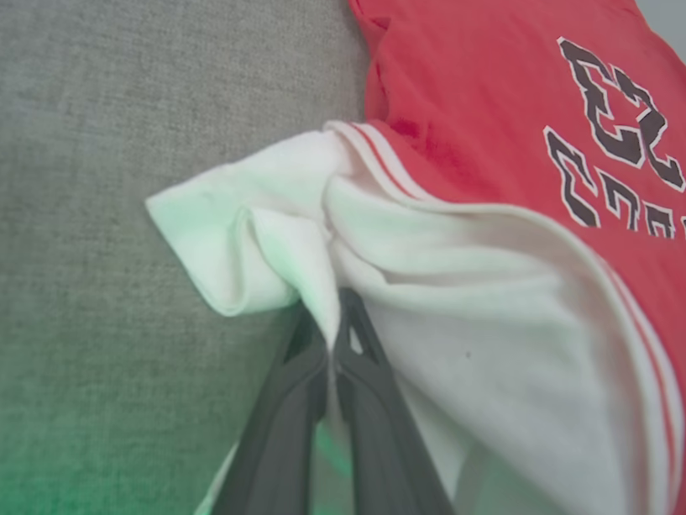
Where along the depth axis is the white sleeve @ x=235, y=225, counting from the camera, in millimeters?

92 millimeters or so.

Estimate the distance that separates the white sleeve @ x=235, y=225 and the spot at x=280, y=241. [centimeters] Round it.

I'd say 1 centimeter.

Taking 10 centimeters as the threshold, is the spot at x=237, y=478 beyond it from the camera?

no

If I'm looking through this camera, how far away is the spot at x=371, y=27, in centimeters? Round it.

It's roughly 14 centimeters from the lens.

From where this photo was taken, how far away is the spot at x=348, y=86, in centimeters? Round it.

Roughly 13 centimeters from the viewpoint.

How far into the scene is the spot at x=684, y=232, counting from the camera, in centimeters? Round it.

Roughly 21 centimeters.

